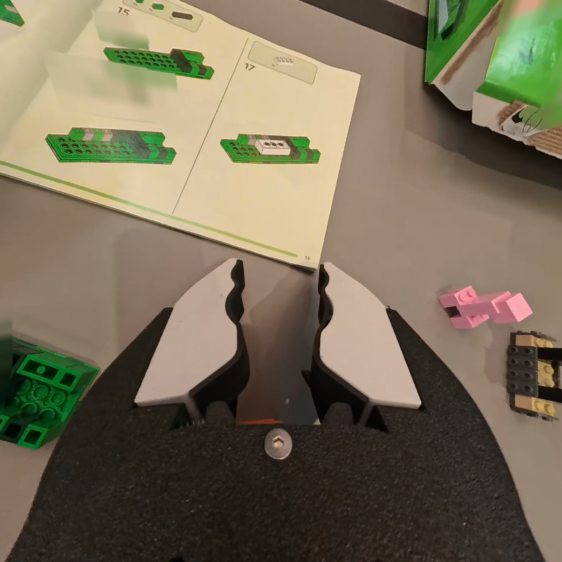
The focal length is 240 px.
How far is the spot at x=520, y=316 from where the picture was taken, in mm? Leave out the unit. 131
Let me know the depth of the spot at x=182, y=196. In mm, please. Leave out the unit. 149
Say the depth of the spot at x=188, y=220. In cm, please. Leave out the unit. 14.7
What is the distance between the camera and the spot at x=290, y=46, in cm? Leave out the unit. 19.6
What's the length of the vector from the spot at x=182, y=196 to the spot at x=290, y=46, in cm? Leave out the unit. 16.4
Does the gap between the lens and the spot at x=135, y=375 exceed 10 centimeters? no
